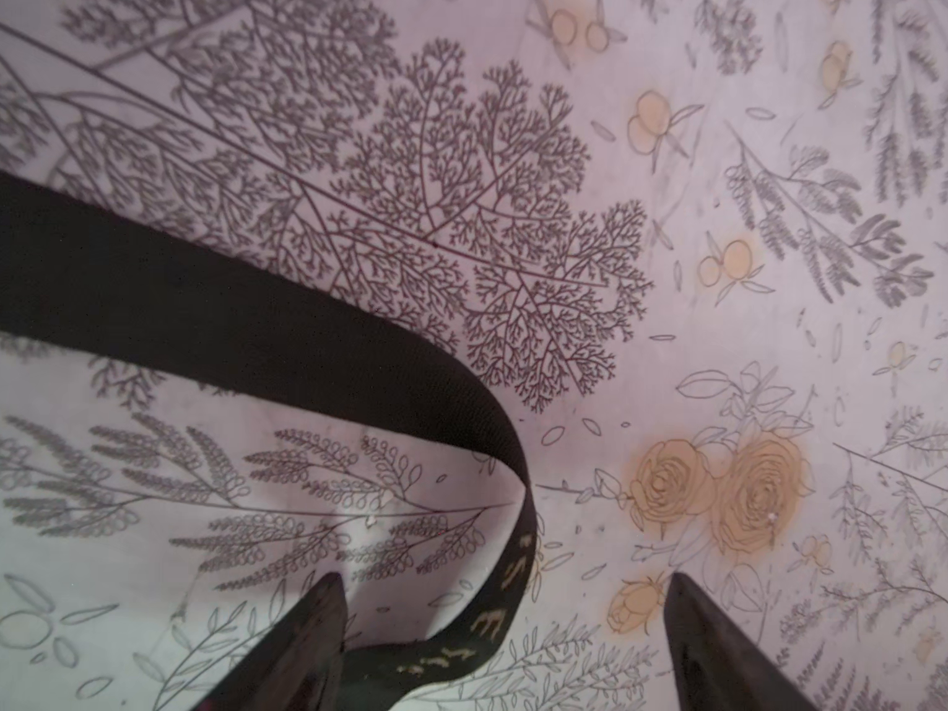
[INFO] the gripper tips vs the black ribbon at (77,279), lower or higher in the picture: lower
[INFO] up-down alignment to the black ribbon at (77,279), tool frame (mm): 66 up
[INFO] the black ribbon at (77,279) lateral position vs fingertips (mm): 78 to the left
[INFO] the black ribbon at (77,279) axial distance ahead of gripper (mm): 14
